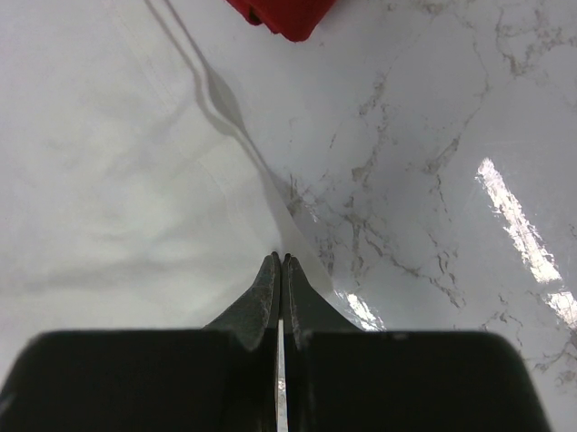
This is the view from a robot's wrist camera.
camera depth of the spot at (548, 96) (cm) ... 11.3
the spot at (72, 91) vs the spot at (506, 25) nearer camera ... spot at (506, 25)
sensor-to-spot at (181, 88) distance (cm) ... 16.0
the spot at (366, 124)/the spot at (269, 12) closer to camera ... spot at (269, 12)
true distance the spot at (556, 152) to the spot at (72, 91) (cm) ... 21.9
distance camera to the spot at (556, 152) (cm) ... 11.6
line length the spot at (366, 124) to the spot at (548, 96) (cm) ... 5.8
